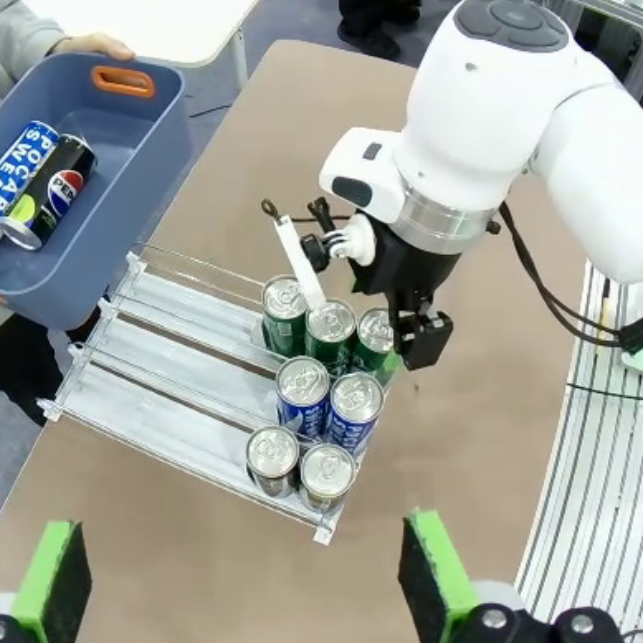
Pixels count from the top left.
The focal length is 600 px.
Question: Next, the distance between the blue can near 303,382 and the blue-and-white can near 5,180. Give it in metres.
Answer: 0.358

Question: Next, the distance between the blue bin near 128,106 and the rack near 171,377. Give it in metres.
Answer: 0.327

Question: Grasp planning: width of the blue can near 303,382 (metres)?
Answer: 0.047

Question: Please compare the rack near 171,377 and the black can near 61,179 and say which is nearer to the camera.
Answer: black can

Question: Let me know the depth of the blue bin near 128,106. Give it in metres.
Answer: 0.622

